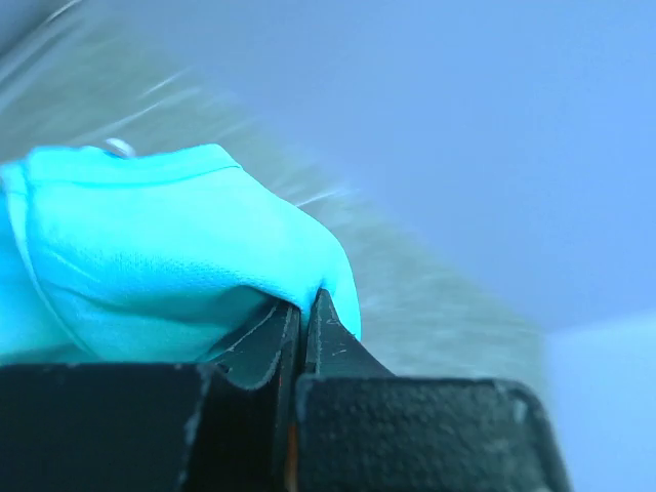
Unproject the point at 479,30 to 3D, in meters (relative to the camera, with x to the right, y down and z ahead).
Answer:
(0.183, -0.262, 0.476)

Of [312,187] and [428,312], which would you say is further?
[428,312]

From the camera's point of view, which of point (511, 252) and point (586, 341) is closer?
point (511, 252)

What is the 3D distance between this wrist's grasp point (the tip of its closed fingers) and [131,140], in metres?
0.426

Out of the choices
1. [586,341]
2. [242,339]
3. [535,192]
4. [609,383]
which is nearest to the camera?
[242,339]

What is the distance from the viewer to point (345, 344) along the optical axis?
0.301 ft

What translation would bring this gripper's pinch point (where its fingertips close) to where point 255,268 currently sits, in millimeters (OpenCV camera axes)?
(-17, -11, -20)

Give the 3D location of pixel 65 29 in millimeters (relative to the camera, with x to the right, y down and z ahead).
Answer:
(-317, -266, 481)

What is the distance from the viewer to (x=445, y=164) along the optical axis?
649 mm

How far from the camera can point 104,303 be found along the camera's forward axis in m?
0.128

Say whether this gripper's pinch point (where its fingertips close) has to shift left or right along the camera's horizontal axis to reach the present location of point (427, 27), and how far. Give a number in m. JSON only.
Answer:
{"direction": "right", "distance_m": 0.130}

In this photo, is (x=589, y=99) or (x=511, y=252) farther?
(x=511, y=252)

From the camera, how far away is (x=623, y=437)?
2.616ft

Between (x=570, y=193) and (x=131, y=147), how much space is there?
64.2 centimetres

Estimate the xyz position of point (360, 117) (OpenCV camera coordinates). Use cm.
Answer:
(5.2, -20.1, 61.4)

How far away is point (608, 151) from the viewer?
1.845 feet

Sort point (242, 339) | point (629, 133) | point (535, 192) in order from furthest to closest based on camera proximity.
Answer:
point (535, 192) > point (629, 133) > point (242, 339)

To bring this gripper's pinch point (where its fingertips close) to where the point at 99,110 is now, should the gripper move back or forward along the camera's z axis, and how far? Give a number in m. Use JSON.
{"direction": "forward", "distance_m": 0.319}

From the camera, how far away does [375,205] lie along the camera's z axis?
0.710 meters

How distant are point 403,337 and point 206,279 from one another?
560 mm

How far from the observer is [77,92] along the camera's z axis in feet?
1.507

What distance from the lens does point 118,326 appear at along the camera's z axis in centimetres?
13.1

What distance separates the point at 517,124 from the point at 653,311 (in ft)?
1.882

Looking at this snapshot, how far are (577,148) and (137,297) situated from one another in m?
0.630

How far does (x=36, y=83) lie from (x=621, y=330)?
1.153 metres

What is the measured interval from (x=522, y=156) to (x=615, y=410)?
0.615 metres

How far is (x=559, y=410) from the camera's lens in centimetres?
85.8
